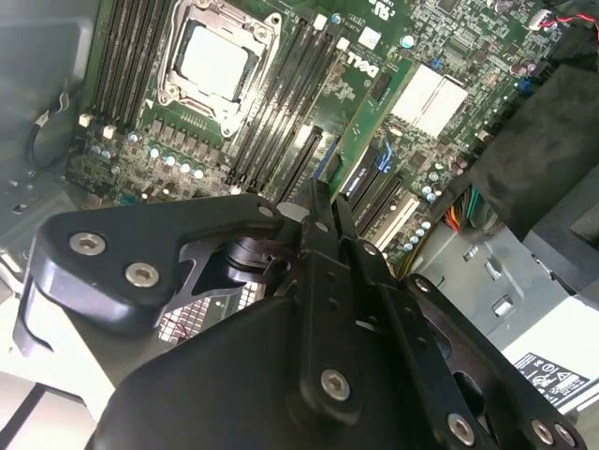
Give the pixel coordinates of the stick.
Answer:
(370,123)

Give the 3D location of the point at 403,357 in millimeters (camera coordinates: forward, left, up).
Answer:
(80, -23, -29)

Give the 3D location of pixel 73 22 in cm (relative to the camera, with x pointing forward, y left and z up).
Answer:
(25.6, 15.7, 14.0)

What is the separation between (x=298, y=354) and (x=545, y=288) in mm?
208

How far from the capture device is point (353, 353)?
0.242ft

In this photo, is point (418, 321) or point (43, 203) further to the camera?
point (43, 203)

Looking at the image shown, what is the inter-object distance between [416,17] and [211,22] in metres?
0.147

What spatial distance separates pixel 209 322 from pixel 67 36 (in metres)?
0.307

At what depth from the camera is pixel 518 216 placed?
0.228m

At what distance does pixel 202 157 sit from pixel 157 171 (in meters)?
0.046

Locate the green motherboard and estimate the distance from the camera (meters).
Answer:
(123, 159), 0.332 meters

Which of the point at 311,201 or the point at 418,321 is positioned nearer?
the point at 418,321

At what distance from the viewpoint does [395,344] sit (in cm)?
8.6

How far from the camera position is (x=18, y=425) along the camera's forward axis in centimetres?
126.1

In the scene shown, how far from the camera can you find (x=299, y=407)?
0.062m

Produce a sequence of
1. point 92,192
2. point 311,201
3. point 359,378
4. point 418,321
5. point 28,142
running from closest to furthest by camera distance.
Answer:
point 359,378 → point 418,321 → point 311,201 → point 28,142 → point 92,192

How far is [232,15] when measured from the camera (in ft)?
0.864

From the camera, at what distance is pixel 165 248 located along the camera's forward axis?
8.3 centimetres

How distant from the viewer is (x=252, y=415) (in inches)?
2.41
